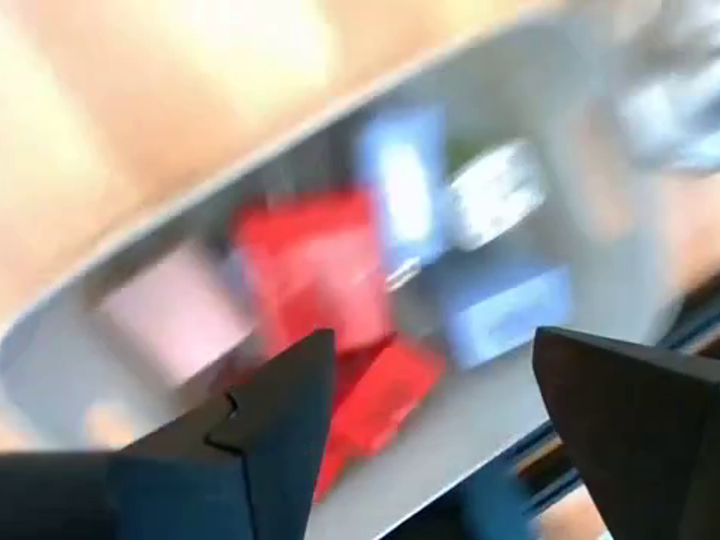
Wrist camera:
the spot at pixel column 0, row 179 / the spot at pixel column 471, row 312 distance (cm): 17.2
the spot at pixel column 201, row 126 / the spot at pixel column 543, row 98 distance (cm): 15.2
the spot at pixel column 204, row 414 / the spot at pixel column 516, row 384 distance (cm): 14.9
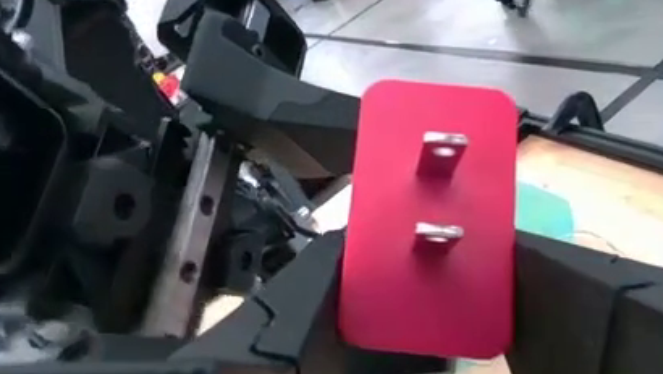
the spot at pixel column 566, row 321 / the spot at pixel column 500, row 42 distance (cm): 324.9
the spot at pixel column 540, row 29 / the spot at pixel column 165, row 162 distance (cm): 313.9
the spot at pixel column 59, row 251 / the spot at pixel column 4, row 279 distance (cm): 1.3
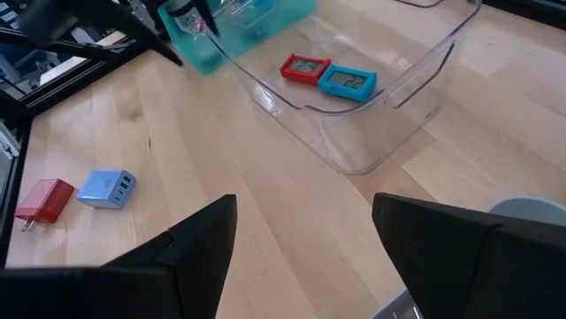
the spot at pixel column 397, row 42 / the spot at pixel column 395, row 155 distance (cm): 18.1
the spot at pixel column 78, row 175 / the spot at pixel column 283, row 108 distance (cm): 33.1
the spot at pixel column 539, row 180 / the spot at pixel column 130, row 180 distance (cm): 43.7
